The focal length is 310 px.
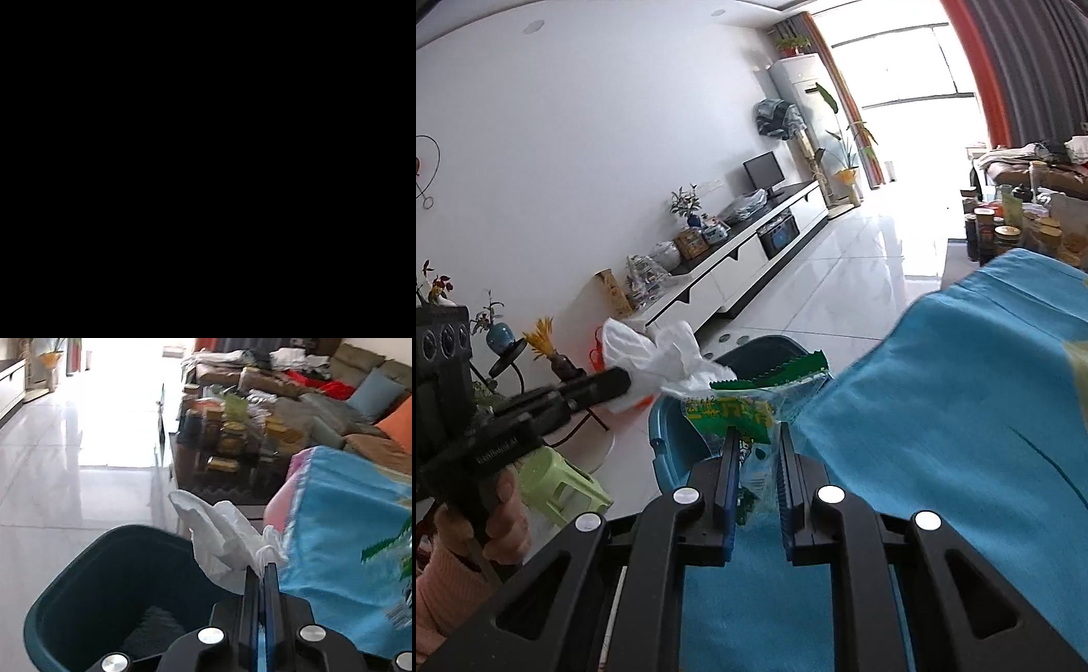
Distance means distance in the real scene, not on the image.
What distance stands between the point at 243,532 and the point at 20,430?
7.465 ft

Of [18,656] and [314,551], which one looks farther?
[18,656]

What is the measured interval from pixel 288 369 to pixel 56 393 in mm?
2157

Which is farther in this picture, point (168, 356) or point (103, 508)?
point (168, 356)

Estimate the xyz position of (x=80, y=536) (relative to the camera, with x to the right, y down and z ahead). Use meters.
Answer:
(-0.526, 0.131, 1.214)

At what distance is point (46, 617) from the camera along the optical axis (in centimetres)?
24.7

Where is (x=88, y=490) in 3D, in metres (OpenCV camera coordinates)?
(-0.590, -0.064, 1.474)

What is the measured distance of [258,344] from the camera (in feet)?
10.211

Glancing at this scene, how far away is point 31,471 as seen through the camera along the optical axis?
1.513 m

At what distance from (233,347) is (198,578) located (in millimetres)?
3322

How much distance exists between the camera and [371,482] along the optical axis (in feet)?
1.243

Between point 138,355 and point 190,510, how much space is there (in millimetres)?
3854

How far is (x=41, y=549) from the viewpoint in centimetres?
110.8

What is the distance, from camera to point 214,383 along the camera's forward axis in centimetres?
209.4

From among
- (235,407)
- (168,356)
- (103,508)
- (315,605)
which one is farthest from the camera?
(168,356)

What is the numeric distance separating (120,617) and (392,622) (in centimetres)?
27.9

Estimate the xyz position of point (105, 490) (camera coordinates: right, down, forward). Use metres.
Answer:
(-0.510, -0.071, 1.506)

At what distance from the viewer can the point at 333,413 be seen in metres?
1.816

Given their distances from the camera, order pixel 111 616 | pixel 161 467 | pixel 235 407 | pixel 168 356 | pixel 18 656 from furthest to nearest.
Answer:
pixel 168 356 > pixel 161 467 > pixel 235 407 > pixel 18 656 > pixel 111 616

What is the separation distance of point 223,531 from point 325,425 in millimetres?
1958

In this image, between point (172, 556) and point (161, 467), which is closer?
point (172, 556)

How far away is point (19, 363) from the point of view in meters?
1.952

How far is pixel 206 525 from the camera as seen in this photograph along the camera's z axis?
0.411 feet
